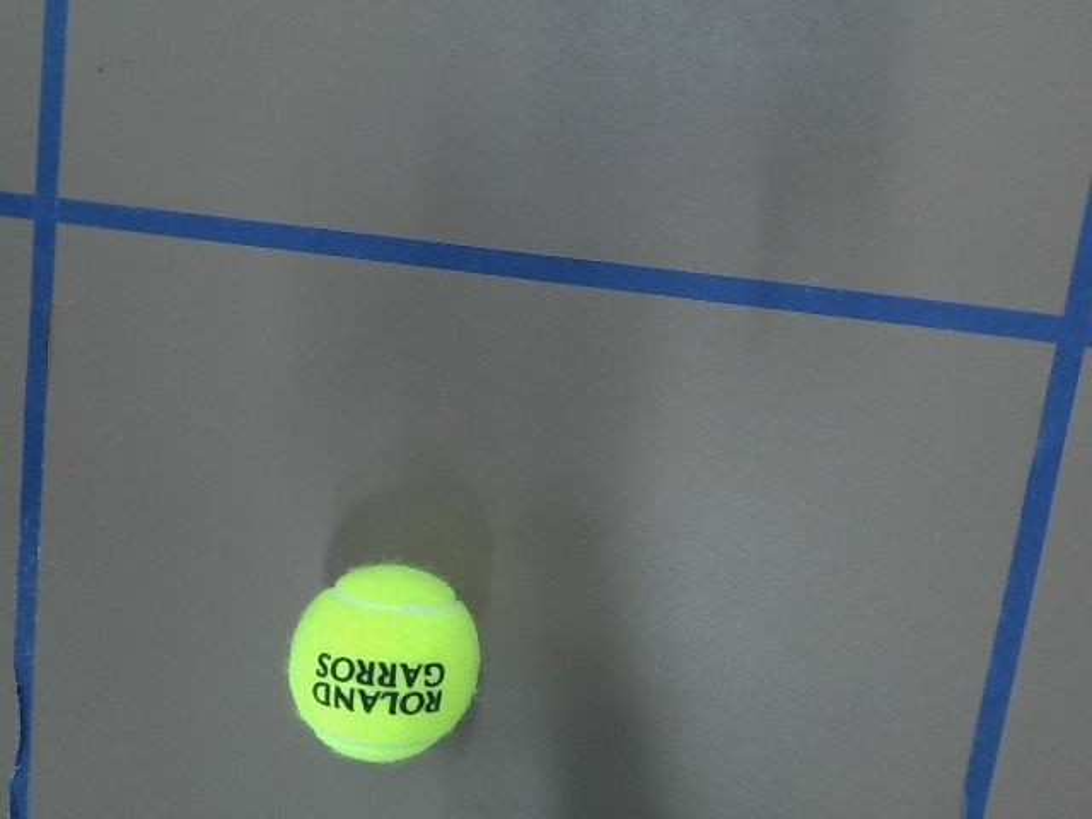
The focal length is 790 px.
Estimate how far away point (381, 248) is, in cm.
31.0
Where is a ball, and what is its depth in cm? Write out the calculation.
Position in the image: (384, 656)
Edges: (307, 722), (461, 604)
Apparent size = sqrt((461 - 307)^2 + (722 - 604)^2) = 194 px
Actual size: about 6.5 cm
Distance = focal length * actual size / apparent size = 790 * 6.5 / 194 = 26.5 cm
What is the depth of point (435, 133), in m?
0.303
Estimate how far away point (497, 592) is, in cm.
32.1
